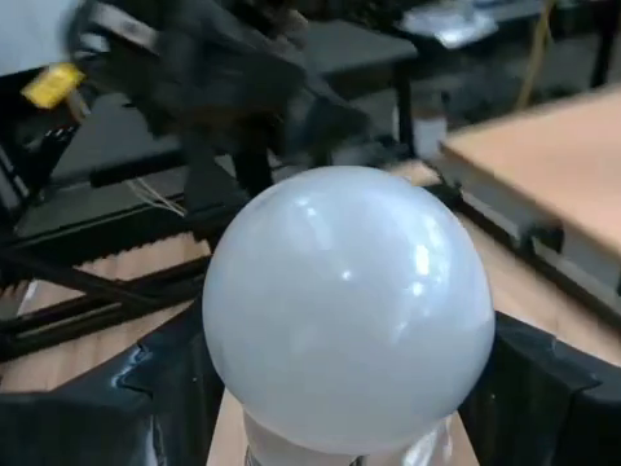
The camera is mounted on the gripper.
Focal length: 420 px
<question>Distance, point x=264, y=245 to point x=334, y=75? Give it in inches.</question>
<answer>About 32.1 inches.</answer>
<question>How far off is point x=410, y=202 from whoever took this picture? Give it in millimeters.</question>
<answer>It's about 81 millimeters away.</answer>
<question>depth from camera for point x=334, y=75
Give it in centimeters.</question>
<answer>That's 83.0 centimeters.</answer>
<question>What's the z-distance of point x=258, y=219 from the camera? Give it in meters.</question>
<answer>Estimated at 0.082 meters.</answer>
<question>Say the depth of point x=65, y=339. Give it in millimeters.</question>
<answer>Its depth is about 521 millimeters.</answer>
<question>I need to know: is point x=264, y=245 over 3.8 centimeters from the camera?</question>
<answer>yes</answer>
